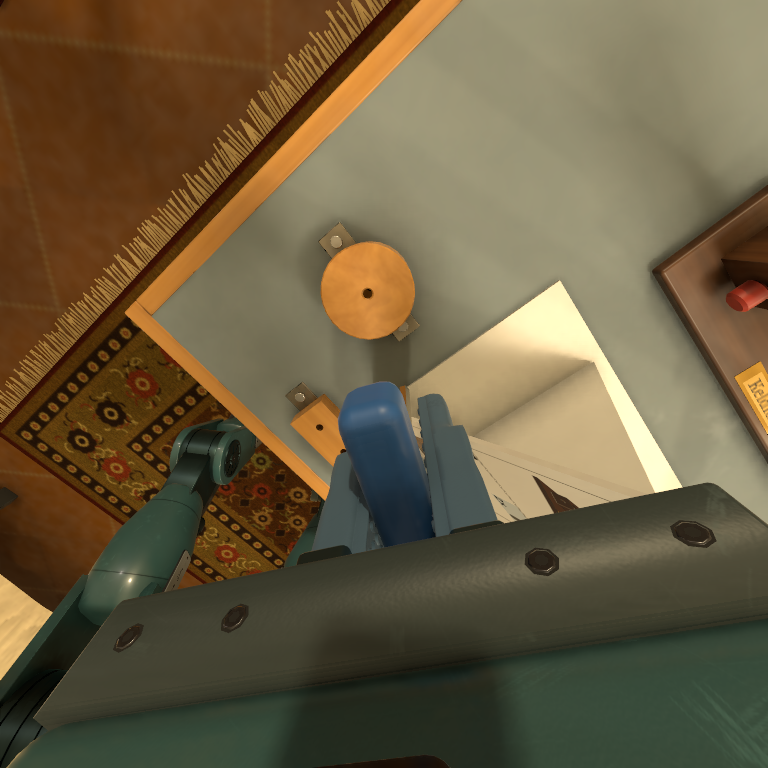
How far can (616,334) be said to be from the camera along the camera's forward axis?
1.033 feet

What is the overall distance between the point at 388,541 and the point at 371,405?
3.8 cm

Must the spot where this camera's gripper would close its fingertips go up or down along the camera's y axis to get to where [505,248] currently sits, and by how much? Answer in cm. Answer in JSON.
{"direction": "up", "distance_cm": 12.6}

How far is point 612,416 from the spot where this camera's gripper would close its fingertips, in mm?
192

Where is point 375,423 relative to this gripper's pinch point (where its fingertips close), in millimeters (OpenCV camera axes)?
(-10, -8, -72)

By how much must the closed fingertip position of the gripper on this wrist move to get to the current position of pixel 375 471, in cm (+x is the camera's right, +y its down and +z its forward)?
(-1.1, 0.4, -6.8)

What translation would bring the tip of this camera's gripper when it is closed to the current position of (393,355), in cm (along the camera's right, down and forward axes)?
(0.0, -4.3, 17.7)

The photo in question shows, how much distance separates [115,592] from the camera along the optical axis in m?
0.46

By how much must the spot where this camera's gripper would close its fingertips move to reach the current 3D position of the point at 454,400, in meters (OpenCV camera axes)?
(0.059, -0.001, 0.190)

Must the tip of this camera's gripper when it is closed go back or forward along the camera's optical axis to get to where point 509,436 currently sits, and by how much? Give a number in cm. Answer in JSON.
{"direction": "forward", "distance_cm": 16.8}

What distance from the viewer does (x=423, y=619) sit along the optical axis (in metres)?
0.05

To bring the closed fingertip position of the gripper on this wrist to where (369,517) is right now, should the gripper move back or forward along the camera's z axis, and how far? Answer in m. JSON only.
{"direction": "back", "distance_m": 0.060}

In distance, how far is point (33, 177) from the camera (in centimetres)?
95.7

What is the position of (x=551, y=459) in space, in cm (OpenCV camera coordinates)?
(12.6, 5.7, 26.7)

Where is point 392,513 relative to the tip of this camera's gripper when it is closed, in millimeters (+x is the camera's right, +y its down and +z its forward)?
(-7, 16, -64)

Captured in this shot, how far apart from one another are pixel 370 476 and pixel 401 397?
0.82 inches

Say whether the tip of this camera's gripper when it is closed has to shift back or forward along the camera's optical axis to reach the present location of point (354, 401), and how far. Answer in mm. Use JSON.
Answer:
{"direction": "back", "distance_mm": 67}

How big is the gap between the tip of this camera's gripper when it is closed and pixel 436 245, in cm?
19.2

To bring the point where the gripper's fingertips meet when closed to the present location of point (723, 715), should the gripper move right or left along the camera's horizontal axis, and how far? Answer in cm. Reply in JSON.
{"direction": "right", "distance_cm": 2.3}

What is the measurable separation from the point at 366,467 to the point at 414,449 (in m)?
0.01
